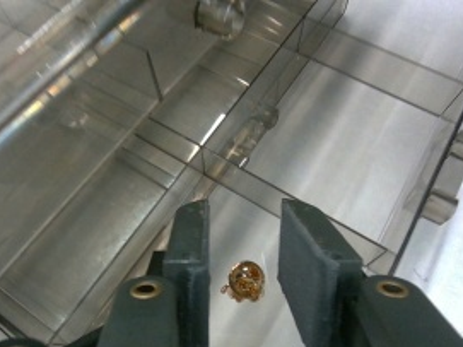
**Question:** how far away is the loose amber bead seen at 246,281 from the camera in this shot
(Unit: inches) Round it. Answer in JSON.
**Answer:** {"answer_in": 4}

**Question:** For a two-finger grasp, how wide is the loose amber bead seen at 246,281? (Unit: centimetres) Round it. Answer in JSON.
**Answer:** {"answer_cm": 1}

